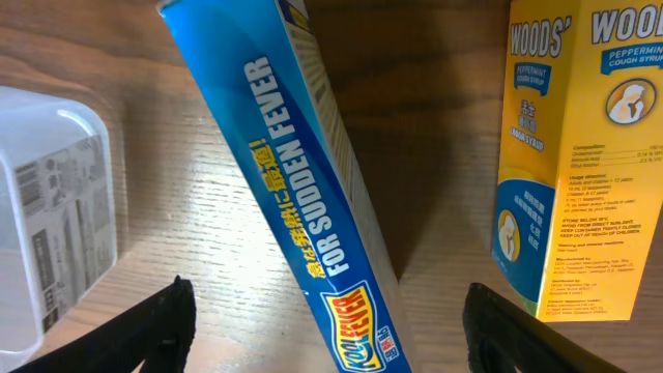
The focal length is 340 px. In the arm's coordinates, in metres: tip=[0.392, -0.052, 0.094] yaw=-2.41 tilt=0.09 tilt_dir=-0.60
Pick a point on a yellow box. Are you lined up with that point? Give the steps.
Yellow box: pixel (581, 181)
Where the gripper would land: (327, 305)
Gap right in the picture ≈ 0.094 m
Gap up in the picture ≈ 0.024 m
Picture right, in the arm's axes = (cos(yaw), sin(yaw)) = (cos(-2.41), sin(-2.41)) = (-0.744, -0.668)
Picture up, in the arm's axes = (-sin(yaw), cos(yaw)) = (0.668, -0.744)
Move = gap right · picture right + gap up · picture up = 0.094 · (-0.744, -0.668) + 0.024 · (0.668, -0.744) = (-0.054, -0.081) m
New position = tip + move = (0.392, -0.052) + (-0.054, -0.081) = (0.338, -0.133) m
Distance to move = √((-0.054)² + (-0.081)²) = 0.097 m
Lined up (within 0.02 m)? 0.097 ≥ 0.02, so no
